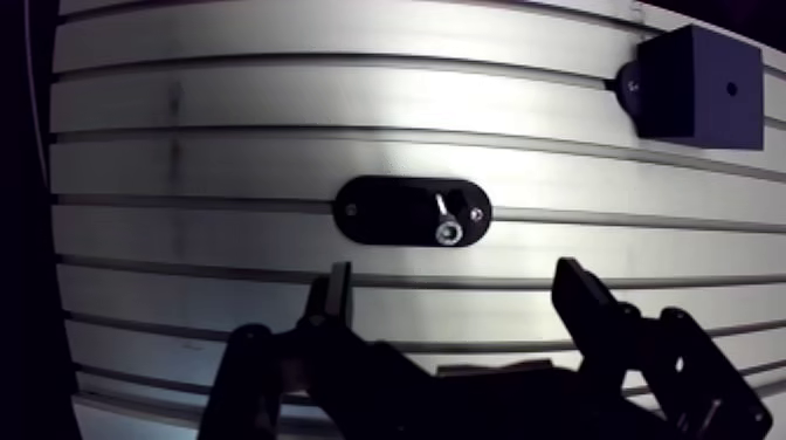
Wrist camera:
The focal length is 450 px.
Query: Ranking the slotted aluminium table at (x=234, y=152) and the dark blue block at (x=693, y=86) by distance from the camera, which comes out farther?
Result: The slotted aluminium table is further.
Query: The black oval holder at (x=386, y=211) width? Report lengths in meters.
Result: Something like 0.045 m.
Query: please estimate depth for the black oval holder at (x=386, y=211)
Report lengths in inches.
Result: The camera is 11.2 in from the black oval holder at (x=386, y=211).
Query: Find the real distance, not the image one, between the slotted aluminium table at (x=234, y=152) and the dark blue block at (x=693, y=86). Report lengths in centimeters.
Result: I'd say 30.7 cm.
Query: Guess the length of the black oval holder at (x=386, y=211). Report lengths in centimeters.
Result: Around 10.6 cm, longest side.
